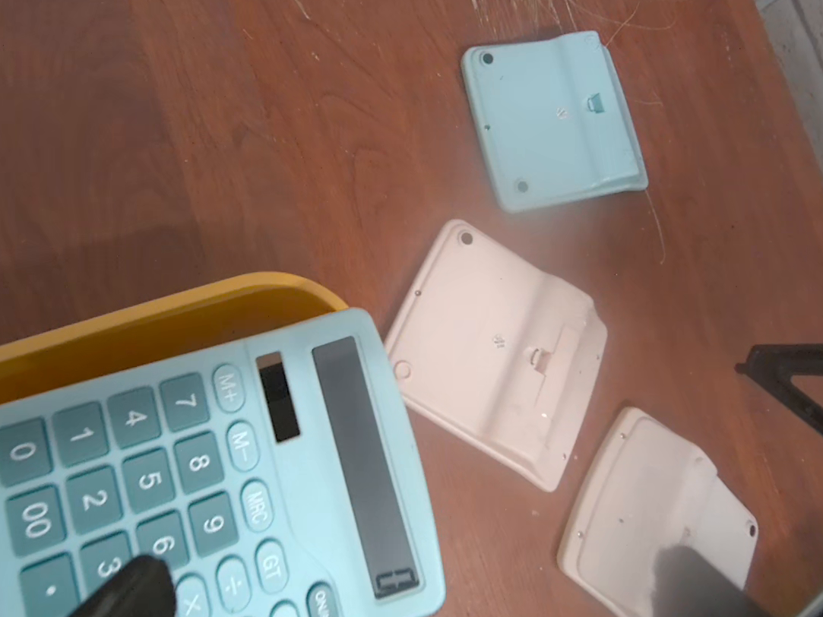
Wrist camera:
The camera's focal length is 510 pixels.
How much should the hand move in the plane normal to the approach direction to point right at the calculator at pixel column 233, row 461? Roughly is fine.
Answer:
3 inches to the left and 2 inches down
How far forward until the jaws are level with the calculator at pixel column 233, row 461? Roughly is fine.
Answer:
3 inches
